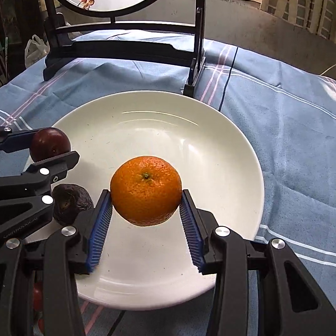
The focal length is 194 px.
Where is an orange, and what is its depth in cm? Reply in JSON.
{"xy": [146, 191], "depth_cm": 10.2}
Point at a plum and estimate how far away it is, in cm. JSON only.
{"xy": [50, 144], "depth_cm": 14.8}
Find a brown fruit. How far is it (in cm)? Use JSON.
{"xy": [72, 203], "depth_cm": 16.4}
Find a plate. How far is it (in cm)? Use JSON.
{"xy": [208, 133], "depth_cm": 22.9}
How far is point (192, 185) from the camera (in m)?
0.198
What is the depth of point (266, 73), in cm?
36.2
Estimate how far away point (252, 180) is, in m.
0.169
